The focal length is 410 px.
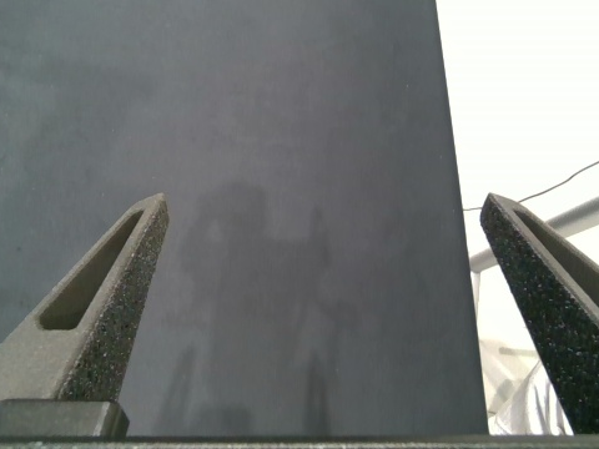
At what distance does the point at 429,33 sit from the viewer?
1.692ft

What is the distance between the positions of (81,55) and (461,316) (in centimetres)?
44.8

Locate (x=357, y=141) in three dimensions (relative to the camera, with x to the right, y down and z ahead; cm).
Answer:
(6.0, -8.7, 42.9)

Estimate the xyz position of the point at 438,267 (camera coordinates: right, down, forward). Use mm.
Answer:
(134, 42, 395)

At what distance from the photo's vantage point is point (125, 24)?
0.42 m

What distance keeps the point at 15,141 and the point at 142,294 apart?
338 mm

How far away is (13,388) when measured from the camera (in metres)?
0.06

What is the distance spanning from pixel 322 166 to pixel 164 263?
0.18m

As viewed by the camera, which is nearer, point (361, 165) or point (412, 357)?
point (412, 357)

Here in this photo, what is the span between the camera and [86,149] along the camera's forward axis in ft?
1.19

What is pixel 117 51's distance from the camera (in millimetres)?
406

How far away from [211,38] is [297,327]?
320 mm

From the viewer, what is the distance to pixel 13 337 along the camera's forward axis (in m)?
0.07

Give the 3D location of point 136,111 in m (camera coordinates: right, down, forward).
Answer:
(-0.158, -0.109, 0.386)

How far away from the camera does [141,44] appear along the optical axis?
0.42 meters

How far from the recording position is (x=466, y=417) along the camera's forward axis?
0.35 m

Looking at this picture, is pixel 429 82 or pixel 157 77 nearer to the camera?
pixel 157 77

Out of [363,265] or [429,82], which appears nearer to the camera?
[363,265]

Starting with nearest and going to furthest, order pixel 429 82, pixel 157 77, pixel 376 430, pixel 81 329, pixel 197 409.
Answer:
pixel 81 329, pixel 197 409, pixel 376 430, pixel 157 77, pixel 429 82

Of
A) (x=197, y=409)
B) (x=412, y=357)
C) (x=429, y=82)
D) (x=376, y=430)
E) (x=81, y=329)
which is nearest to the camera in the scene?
(x=81, y=329)

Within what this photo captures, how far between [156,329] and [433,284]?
0.826 ft

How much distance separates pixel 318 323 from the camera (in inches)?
13.81

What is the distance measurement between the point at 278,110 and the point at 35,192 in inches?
9.41
